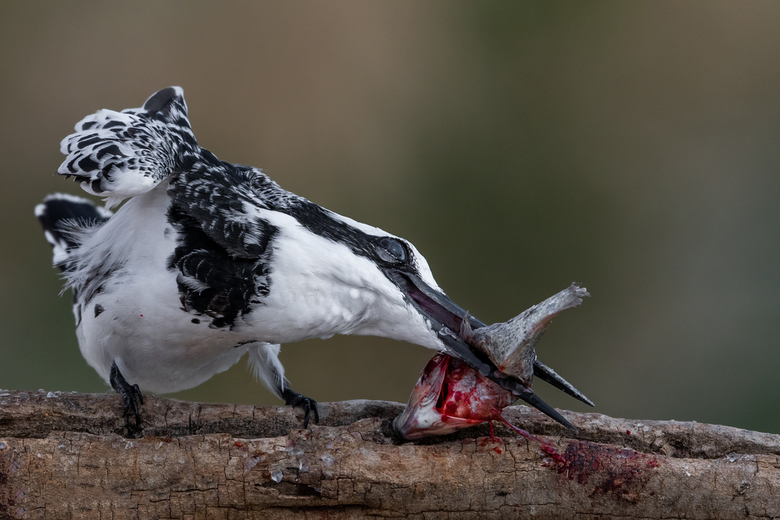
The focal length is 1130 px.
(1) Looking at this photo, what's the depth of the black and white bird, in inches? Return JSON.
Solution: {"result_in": 12.7}
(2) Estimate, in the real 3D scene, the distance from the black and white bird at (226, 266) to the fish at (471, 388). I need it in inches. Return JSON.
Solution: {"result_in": 3.1}
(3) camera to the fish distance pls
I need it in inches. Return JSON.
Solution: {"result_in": 12.6}
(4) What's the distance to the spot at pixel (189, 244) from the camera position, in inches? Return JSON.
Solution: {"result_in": 13.2}
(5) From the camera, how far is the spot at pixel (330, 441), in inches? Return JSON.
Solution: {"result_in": 12.4}
